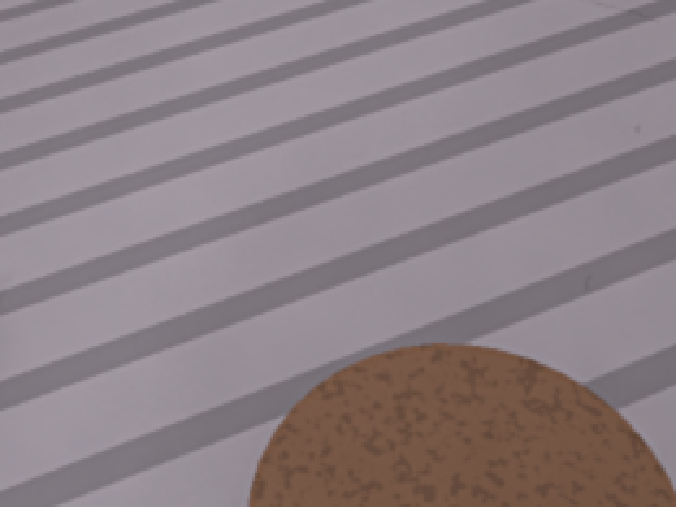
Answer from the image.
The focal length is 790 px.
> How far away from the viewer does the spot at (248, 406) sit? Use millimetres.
About 188 mm
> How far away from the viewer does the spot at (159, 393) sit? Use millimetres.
About 191 mm
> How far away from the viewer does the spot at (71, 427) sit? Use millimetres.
About 185 mm
